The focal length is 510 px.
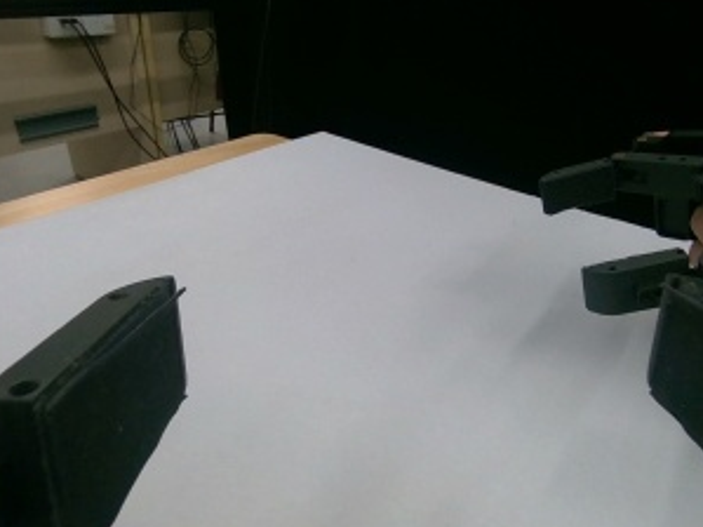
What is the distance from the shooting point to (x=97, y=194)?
493 millimetres

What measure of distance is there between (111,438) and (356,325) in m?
0.242

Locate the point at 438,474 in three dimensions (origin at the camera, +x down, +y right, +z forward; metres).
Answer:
(0.093, 0.038, 0.223)

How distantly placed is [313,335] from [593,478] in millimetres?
160

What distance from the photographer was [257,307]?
32.1cm

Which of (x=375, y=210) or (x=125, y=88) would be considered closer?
(x=375, y=210)

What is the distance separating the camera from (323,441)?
236 millimetres

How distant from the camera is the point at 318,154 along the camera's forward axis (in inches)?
22.18

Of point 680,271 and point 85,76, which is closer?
point 680,271

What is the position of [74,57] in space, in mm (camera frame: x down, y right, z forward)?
(-538, -724, 1331)

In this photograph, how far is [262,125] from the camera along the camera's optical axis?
1471 mm

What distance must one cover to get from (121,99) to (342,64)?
64.8cm

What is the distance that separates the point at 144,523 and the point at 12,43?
1.397 m

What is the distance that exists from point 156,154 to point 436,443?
5.250 ft

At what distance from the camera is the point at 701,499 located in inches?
8.56

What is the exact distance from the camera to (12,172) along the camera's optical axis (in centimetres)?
190.3

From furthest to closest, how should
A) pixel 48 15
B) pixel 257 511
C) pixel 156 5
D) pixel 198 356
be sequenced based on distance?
pixel 156 5 > pixel 48 15 > pixel 198 356 > pixel 257 511

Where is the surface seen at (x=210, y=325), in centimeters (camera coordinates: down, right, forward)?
(3.7, -8.3, 30.2)

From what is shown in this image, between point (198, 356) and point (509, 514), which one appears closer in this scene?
point (509, 514)

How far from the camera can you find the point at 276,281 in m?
0.347

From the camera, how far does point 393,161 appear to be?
1.832ft

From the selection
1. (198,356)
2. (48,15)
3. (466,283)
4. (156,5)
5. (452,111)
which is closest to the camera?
(198,356)
